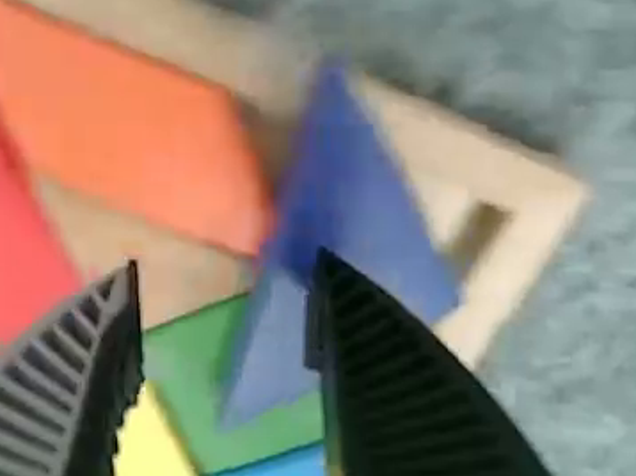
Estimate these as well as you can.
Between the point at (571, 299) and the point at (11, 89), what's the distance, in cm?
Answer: 10.2 centimeters
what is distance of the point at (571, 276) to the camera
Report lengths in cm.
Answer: 14.9 centimeters
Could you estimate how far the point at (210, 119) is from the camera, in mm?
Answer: 115 millimeters
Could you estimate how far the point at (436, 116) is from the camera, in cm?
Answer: 12.0 centimeters
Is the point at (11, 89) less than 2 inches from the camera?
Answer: No
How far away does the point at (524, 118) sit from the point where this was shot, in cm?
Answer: 13.0 centimeters
